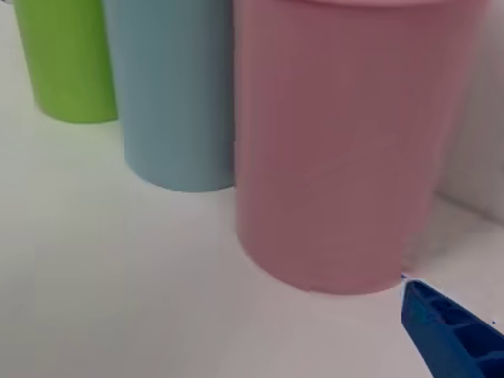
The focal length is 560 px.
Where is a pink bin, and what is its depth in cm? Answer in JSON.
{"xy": [349, 82], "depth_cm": 31.5}
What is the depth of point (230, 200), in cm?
50.5
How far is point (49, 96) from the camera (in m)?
0.621
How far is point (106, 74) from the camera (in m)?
0.593
